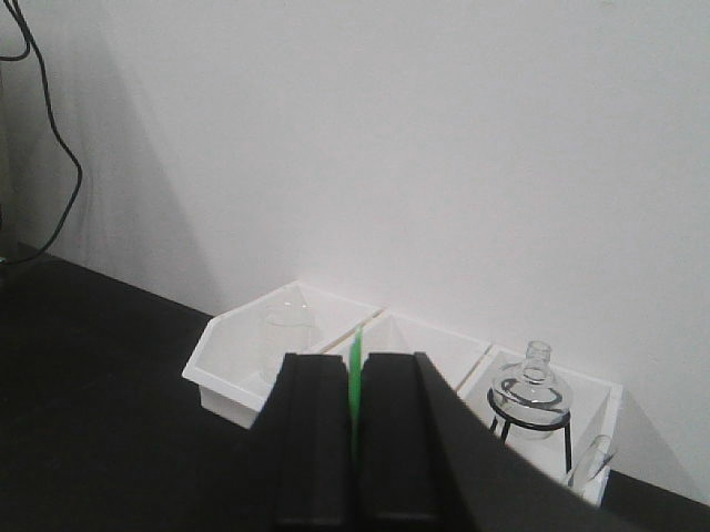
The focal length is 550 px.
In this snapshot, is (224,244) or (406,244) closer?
(406,244)

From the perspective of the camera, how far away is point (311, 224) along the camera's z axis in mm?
824

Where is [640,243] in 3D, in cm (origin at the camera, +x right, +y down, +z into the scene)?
(31.5, -0.7, 60.7)

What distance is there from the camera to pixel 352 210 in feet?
2.567

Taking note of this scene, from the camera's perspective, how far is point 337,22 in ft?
2.405

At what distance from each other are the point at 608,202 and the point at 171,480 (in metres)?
0.565

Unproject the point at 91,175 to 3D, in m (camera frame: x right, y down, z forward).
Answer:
(-0.503, -0.142, 1.058)

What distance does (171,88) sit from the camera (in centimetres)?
90.8

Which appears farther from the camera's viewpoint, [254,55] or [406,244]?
[254,55]

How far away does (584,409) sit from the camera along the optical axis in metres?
0.642

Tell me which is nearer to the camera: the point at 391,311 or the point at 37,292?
the point at 391,311

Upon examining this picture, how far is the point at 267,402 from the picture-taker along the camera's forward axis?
0.101 m

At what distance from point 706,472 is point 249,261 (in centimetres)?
67.6

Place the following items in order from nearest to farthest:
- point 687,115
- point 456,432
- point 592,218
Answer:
point 456,432 < point 687,115 < point 592,218

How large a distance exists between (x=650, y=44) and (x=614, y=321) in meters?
0.302

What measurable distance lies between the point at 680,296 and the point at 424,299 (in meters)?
0.301

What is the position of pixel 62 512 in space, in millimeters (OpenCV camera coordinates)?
(-283, 256, 538)

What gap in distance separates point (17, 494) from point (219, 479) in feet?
2.007

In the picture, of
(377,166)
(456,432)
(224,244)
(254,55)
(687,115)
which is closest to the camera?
(456,432)

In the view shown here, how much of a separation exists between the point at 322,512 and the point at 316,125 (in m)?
0.743

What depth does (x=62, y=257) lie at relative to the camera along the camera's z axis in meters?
1.169

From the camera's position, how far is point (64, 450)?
621mm

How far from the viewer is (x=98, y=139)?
1.027m
